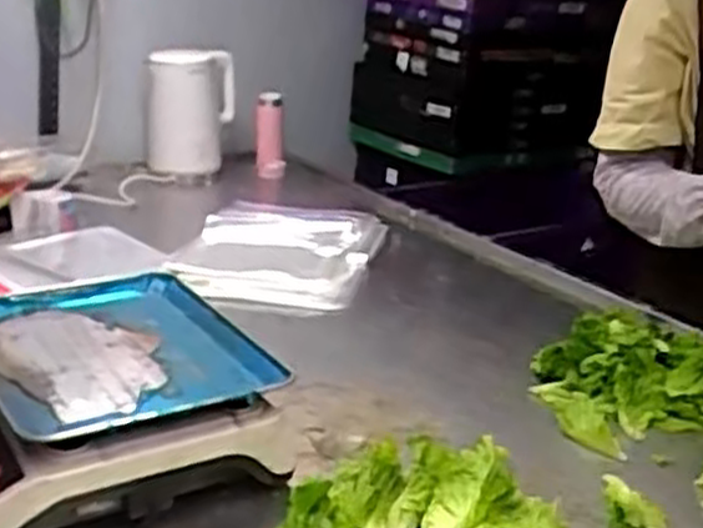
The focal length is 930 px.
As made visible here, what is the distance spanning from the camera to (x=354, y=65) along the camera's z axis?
2530 mm

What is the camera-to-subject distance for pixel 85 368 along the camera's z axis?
0.874m

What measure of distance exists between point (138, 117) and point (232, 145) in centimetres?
24.8

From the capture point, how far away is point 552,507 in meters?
0.712

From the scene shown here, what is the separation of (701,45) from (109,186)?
1.365 m

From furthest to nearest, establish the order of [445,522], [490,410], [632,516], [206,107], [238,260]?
[206,107] → [238,260] → [490,410] → [632,516] → [445,522]

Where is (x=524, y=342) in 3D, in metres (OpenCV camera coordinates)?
(0.221, 0.101, 1.199)

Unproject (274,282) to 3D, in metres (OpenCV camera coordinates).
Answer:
(-0.116, 0.028, 1.409)

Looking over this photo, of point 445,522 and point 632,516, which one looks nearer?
point 445,522

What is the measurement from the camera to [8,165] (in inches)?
72.35

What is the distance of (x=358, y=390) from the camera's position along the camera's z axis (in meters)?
1.086

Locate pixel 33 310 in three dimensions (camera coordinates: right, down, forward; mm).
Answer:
(-339, 49, 996)

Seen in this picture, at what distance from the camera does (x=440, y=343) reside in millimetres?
1195

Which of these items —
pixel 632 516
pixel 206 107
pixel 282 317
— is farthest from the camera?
pixel 206 107

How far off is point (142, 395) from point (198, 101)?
1.285 m

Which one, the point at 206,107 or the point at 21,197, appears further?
the point at 206,107

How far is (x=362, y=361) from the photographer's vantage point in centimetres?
120.0

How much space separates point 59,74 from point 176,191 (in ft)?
1.182

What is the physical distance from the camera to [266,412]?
833 millimetres

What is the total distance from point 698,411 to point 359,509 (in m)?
0.431

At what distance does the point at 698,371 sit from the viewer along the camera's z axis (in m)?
1.015

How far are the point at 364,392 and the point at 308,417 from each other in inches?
3.54

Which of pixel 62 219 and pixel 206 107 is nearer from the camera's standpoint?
pixel 62 219
